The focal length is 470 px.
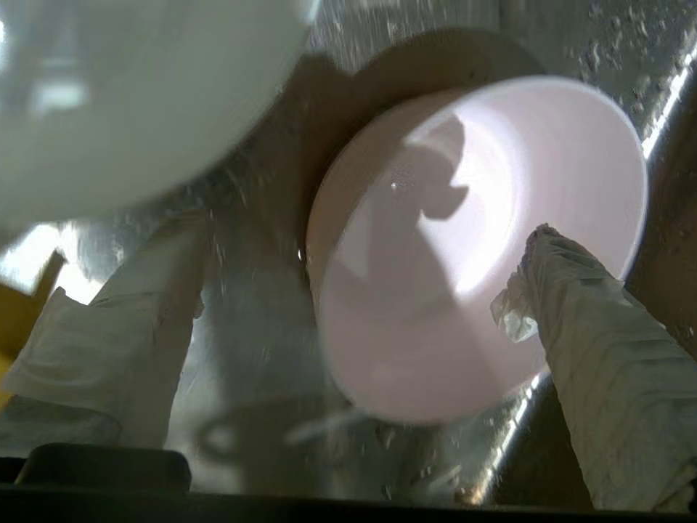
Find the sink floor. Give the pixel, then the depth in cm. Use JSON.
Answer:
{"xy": [264, 341], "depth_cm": 18.3}

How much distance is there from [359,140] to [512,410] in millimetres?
190

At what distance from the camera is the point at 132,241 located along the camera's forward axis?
0.150 meters

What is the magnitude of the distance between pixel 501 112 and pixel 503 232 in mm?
53

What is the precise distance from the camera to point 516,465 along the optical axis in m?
0.275

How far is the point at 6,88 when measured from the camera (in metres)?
0.110

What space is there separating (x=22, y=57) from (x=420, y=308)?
0.154 meters

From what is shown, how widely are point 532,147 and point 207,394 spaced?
0.157 m

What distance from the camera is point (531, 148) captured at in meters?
0.183

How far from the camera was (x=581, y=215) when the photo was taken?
0.621ft

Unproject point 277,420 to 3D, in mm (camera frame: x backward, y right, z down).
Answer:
(-199, -30, 68)

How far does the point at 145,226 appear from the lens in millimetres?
149

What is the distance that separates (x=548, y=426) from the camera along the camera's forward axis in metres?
0.263

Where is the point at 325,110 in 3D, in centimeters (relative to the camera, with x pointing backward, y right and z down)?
(-15.4, -0.8, -4.9)

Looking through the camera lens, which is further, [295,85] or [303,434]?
[303,434]

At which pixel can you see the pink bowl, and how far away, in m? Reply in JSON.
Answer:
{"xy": [474, 239], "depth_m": 0.202}

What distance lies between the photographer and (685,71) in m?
0.206

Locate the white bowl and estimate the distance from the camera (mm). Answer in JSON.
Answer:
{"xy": [74, 94], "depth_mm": 116}

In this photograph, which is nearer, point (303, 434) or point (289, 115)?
point (289, 115)
